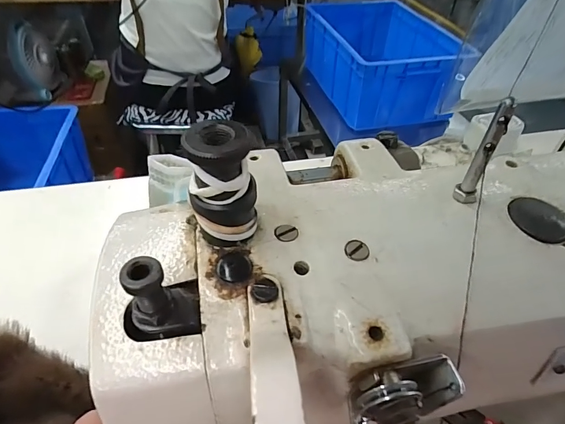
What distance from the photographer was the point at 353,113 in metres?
1.046

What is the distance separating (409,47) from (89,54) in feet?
6.793

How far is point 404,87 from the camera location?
100.1 cm

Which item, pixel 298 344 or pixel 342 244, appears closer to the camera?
pixel 298 344

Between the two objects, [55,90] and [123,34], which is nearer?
[123,34]

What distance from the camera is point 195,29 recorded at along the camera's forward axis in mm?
1026

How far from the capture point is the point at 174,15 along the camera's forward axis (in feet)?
3.261

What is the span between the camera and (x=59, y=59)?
4.764 feet

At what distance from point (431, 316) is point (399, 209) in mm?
41

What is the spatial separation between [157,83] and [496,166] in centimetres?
109.9

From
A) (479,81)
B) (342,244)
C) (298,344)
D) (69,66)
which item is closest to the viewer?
(298,344)

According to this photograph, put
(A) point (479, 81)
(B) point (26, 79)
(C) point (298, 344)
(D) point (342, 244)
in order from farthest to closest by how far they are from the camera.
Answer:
(B) point (26, 79), (A) point (479, 81), (D) point (342, 244), (C) point (298, 344)

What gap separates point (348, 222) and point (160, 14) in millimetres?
1073

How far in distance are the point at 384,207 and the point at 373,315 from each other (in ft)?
0.145

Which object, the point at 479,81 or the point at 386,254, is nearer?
the point at 386,254

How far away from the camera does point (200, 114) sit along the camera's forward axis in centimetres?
117.5

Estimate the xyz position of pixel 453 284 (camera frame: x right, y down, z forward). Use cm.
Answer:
(5.2, 2.2, 10.6)

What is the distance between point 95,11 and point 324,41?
1838 millimetres

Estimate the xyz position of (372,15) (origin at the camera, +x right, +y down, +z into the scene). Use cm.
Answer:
(35.7, -77.1, 139.7)

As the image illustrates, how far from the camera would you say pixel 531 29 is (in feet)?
1.468

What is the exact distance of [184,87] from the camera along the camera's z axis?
1.064m

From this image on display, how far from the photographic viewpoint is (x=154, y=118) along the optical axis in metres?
1.161

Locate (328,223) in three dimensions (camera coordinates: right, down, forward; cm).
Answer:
(1.6, 0.4, 12.3)
